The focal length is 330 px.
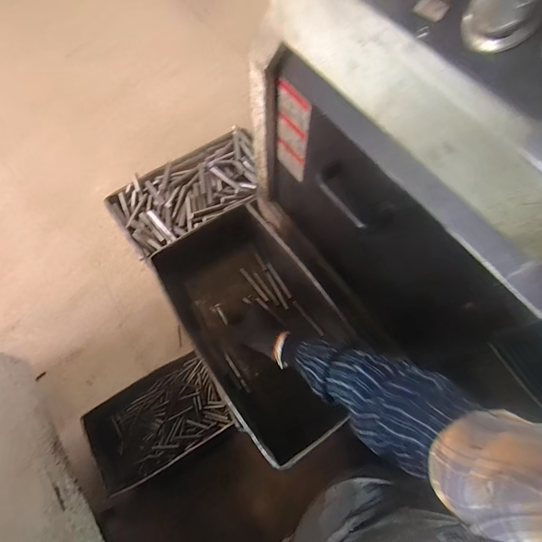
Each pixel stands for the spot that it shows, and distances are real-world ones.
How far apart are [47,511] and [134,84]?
8.349 ft

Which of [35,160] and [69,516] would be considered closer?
[69,516]

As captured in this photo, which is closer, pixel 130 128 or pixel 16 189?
pixel 16 189

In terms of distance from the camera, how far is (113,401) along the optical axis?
135.0cm

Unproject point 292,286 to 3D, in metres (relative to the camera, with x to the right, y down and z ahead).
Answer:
(0.053, 0.039, 0.803)

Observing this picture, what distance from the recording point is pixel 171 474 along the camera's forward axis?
124.0cm

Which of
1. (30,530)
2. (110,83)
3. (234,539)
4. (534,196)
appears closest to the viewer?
(534,196)

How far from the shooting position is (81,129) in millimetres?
2310

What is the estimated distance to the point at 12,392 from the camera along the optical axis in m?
0.625

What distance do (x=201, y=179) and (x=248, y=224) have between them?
22.1cm

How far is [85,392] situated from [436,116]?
1597 millimetres

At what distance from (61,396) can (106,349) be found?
0.808 feet

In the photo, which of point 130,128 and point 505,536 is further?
point 130,128

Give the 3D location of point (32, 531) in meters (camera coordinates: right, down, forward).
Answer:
(-0.355, 0.388, 0.488)

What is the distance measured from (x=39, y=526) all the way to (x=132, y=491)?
0.831 meters

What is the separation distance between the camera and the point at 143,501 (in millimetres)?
1202

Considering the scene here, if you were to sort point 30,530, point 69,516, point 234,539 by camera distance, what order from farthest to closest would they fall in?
point 234,539, point 69,516, point 30,530

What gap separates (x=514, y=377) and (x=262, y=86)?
63.0cm

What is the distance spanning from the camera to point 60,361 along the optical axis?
151.7 centimetres

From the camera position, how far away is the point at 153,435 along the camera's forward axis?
129.4 cm

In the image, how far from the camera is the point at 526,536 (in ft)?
0.600

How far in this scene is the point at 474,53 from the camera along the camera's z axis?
29.1 cm

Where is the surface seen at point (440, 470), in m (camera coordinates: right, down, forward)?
(0.146, 0.172, 0.275)
